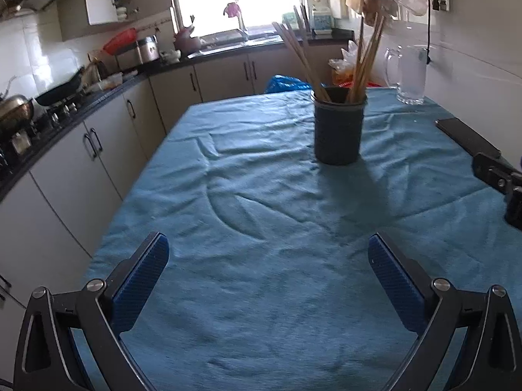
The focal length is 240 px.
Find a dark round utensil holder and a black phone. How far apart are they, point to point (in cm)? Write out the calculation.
Dark round utensil holder: at (338, 130), depth ≈ 31.5 cm
Black phone: at (453, 127), depth ≈ 38.9 cm
Offset in the image plane ≈ 30.2 cm
Depth offset = 38.9 − 31.5 = 7.4 cm
Straight-line distance = √(offset in the image plane² + depth offset²) = √(30.2² + 7.4²) = 31.1 cm
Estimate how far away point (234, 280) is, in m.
0.211
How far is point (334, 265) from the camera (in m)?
0.212
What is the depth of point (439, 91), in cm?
63.0
